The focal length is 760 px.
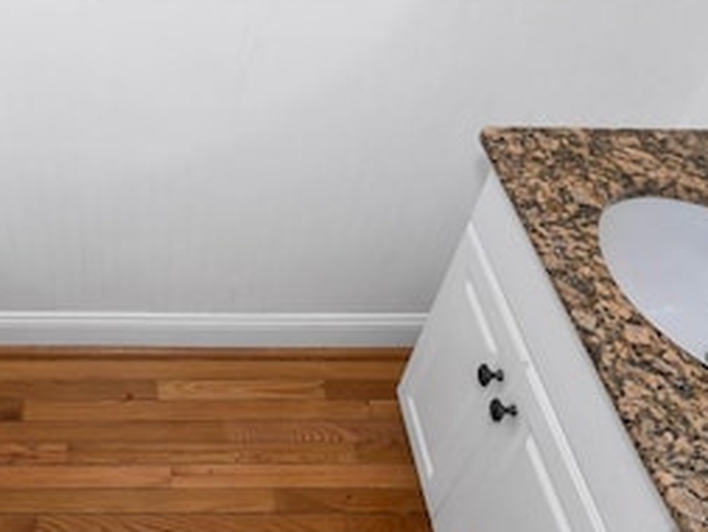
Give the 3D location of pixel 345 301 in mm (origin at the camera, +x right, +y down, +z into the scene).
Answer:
(-38, 84, 1859)

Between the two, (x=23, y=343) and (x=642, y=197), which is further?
(x=23, y=343)

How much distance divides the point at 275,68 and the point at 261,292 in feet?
1.89

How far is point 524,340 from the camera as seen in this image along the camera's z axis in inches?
47.7

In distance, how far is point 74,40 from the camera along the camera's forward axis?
1277mm

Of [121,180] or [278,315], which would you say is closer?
[121,180]

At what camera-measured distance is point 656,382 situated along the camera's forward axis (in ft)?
3.16

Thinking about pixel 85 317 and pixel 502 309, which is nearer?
pixel 502 309

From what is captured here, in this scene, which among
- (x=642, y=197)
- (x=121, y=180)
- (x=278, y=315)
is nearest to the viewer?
(x=642, y=197)

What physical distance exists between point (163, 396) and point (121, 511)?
31 centimetres

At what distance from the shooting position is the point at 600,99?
1637 millimetres

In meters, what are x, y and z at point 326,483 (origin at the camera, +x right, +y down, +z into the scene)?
(-0.08, 0.47, 1.68)

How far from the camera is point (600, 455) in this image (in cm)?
103

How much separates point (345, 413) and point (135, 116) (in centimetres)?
85

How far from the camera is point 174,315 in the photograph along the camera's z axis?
1.78m

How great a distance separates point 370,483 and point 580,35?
98 cm

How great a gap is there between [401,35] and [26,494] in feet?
3.87

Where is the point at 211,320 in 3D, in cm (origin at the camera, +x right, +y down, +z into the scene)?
(-35, 13, 181)

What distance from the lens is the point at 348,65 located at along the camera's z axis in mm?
1439

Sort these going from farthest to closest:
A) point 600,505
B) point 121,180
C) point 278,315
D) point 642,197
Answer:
point 278,315 > point 121,180 > point 642,197 > point 600,505

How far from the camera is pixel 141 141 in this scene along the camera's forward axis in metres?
1.44

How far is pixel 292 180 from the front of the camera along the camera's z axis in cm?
159

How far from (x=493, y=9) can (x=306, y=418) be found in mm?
946
